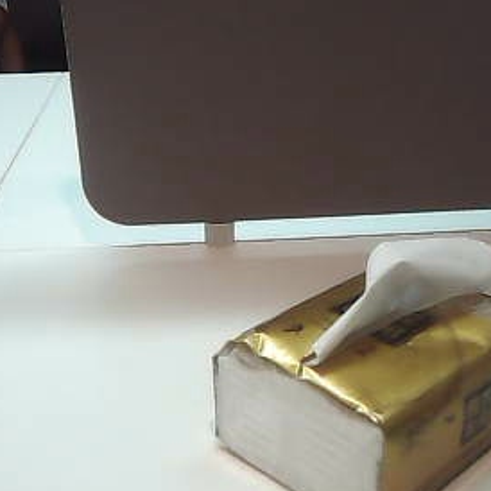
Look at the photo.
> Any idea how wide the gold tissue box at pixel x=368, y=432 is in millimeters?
Around 138 millimetres.
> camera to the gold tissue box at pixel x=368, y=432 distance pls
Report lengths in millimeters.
Around 322 millimetres.
